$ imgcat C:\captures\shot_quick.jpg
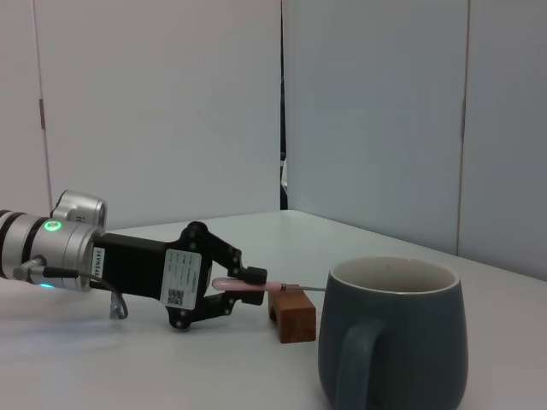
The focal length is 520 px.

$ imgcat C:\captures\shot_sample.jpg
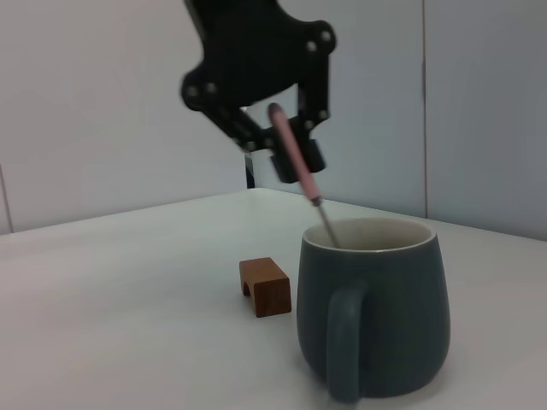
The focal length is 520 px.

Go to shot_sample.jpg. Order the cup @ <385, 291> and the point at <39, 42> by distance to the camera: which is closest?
The cup @ <385, 291> is in front.

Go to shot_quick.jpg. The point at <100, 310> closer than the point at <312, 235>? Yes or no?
yes

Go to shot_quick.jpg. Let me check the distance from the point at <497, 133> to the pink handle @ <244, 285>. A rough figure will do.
My estimate is 0.36 metres.

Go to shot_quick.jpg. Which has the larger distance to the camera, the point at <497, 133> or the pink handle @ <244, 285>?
The more distant is the point at <497, 133>.

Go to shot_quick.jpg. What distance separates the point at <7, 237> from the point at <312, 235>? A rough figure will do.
I get 0.49 metres.

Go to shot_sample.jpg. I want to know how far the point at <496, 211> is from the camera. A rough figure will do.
It's roughly 0.60 metres from the lens.

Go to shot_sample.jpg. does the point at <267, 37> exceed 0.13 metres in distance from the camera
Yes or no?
yes

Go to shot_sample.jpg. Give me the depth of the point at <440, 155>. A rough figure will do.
It's 0.65 metres away.

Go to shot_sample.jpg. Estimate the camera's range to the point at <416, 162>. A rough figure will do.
Approximately 0.68 metres.

